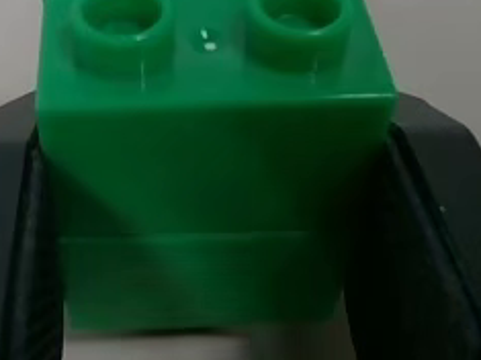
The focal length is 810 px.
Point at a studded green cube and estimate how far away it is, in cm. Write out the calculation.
Location: (217, 86)
Opposite edges: (40, 115), (393, 97)
Apparent span = √((393 − 40)² + (115 − 97)²) = 353 px
Real span ≈ 3.1 cm
Depth = focal length × real span / apparent span = 810 × 3.1 / 353 = 7.1 cm
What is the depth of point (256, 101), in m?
0.072
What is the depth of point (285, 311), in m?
0.086
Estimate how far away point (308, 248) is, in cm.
8.6
